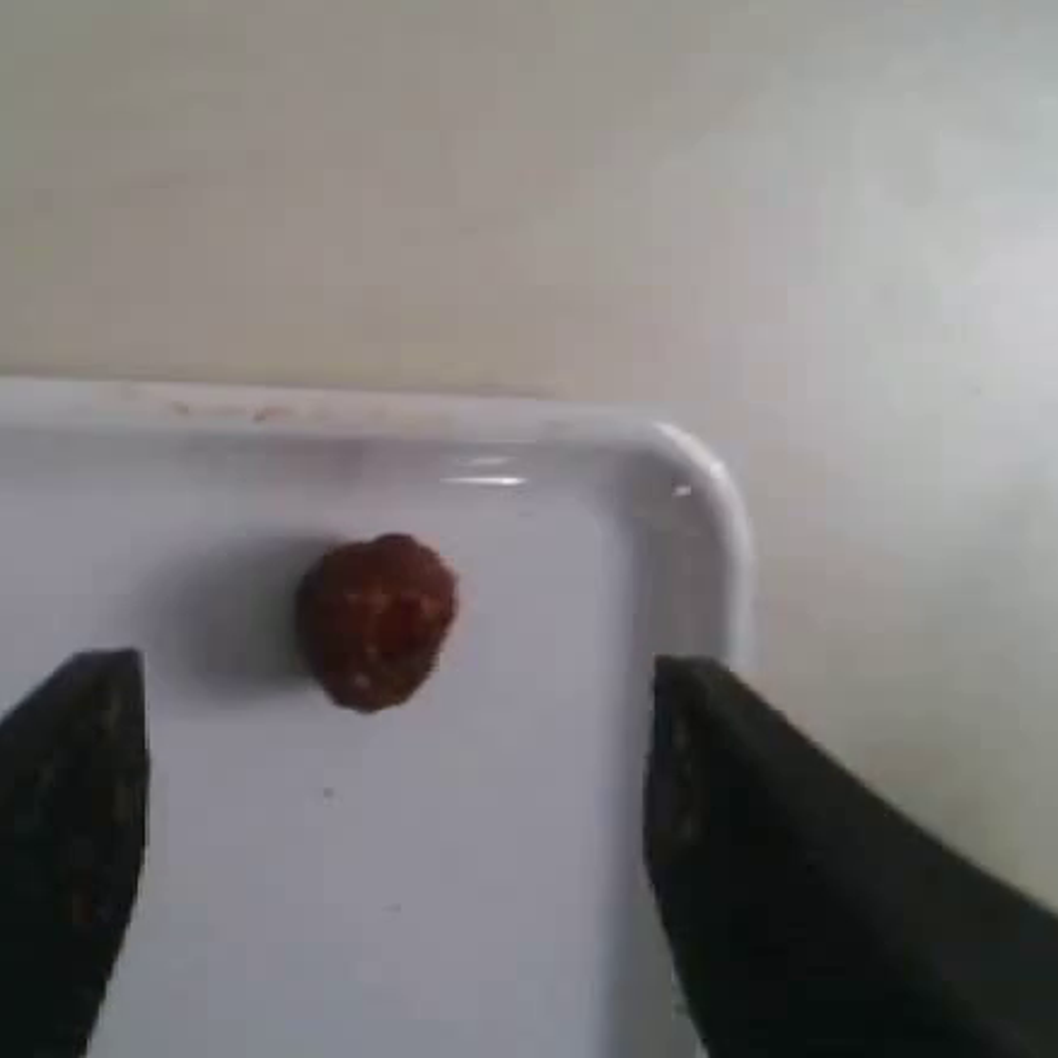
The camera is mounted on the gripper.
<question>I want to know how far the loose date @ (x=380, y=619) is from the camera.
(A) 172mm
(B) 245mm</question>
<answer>A</answer>
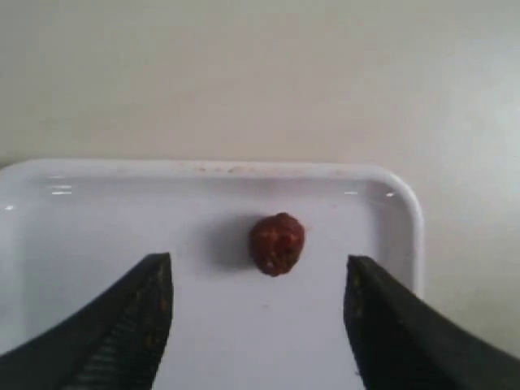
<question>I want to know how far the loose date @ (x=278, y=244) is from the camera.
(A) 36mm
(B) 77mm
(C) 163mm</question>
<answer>C</answer>
